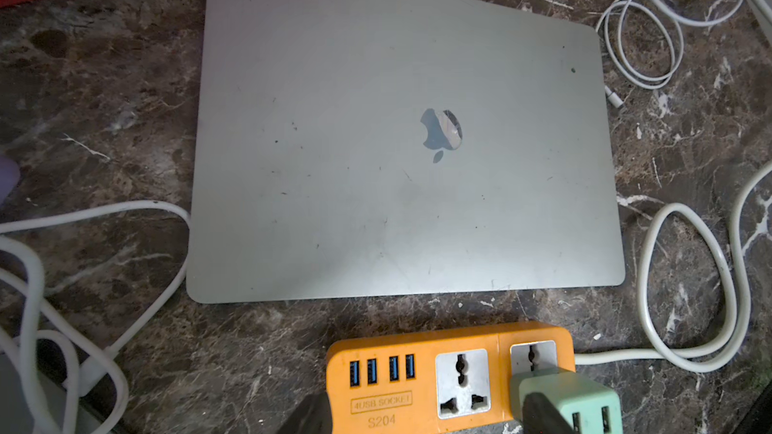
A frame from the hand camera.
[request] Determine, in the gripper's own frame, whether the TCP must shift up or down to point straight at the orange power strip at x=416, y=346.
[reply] down
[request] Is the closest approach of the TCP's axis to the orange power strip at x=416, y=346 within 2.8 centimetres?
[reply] no
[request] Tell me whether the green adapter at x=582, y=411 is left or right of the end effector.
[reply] right
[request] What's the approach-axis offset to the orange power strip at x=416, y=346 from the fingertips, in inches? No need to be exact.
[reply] 3
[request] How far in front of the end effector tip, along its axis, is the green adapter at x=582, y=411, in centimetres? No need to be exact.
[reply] 4
